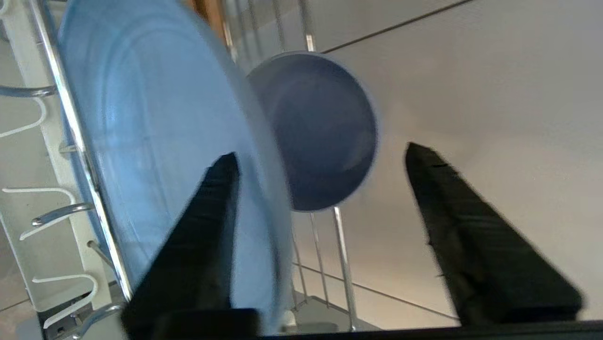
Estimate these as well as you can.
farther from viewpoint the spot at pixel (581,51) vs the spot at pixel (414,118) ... spot at pixel (414,118)
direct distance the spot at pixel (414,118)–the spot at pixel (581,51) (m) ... 0.127
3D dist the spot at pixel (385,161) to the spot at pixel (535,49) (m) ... 0.163
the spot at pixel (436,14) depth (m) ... 0.258
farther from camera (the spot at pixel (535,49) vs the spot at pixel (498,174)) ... spot at pixel (498,174)
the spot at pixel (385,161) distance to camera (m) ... 0.341
